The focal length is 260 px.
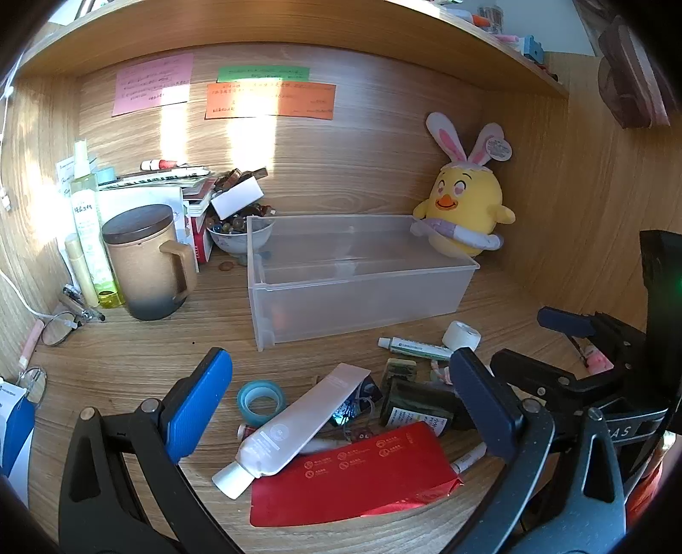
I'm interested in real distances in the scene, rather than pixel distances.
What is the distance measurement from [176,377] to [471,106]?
0.653 metres

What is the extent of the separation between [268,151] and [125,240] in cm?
27.3

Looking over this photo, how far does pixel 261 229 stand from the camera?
336 mm

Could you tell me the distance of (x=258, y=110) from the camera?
0.337m

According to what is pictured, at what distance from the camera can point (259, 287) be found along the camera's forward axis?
202mm

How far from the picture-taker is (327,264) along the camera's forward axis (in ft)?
1.265

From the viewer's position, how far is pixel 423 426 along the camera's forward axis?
0.147 meters

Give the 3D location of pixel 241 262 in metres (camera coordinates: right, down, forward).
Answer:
(-0.145, -0.019, 0.364)

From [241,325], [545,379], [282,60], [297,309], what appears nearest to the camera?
[545,379]

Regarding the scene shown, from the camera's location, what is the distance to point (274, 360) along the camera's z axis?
0.234m

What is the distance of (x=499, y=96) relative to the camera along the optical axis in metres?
0.358

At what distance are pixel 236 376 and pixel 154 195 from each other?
0.224 metres

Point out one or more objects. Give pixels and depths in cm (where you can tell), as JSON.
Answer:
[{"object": "blue tape roll", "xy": [261, 399], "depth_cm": 19.5}, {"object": "pink tube", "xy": [299, 426], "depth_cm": 15.8}, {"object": "brown lidded mug", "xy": [146, 260], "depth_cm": 20.6}, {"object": "empty clear plastic bin", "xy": [362, 273]}, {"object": "red packet", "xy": [354, 474], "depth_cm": 12.5}]

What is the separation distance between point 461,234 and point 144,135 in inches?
21.20

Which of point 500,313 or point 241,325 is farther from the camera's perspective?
point 500,313

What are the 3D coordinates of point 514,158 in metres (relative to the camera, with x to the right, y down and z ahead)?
(0.321, -0.217, 0.373)

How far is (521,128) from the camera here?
337 millimetres

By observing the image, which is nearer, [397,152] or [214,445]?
[214,445]
